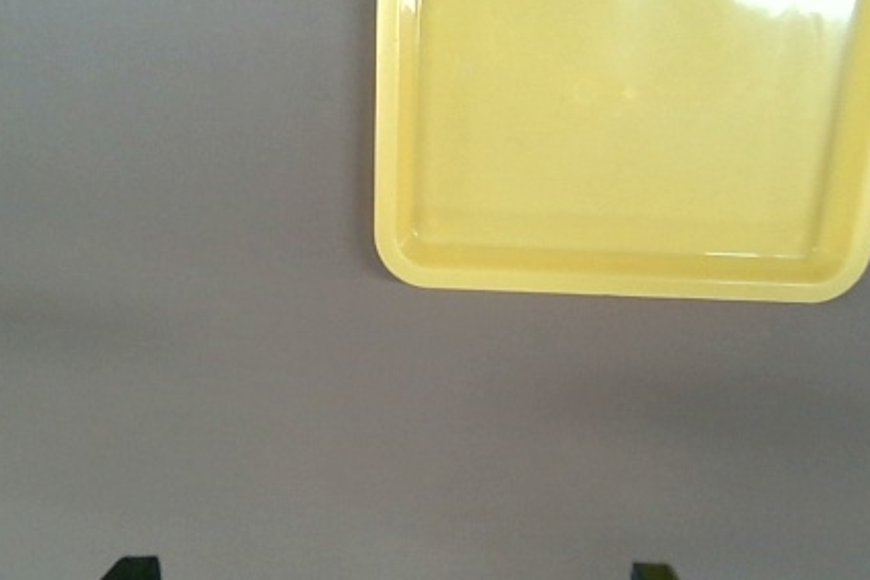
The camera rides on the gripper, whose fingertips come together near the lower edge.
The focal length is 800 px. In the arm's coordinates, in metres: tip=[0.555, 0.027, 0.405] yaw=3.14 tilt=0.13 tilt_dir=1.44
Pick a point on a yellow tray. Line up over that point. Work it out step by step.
Yellow tray: at (640, 66)
Where the gripper would land: (443, 229)
Gap right in the image: about 0.132 m
Gap up in the image: about 0.108 m
Image right, in the arm's axes = (cos(yaw), sin(yaw)) = (cos(3.14), sin(3.14)) = (-1.000, 0.002)
Image up, in the arm's axes = (-sin(yaw), cos(yaw)) = (-0.002, -1.000)
Move = gap right * image right + gap up * image up = 0.132 * (-1.000, 0.002) + 0.108 * (-0.002, -1.000) = (-0.132, -0.108) m
Target = tip + move = (0.555, 0.027) + (-0.132, -0.108) = (0.423, -0.081) m
Length of the move = sqrt((-0.132)^2 + (-0.108)^2) = 0.171 m
Lined up before moving (within 0.02 m)? 0.171 >= 0.02, so no
